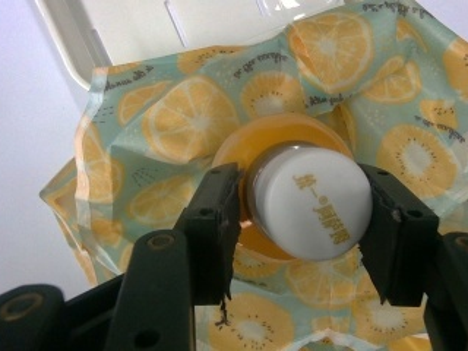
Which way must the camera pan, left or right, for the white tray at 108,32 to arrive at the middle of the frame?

Left.

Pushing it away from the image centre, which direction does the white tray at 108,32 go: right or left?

Left.

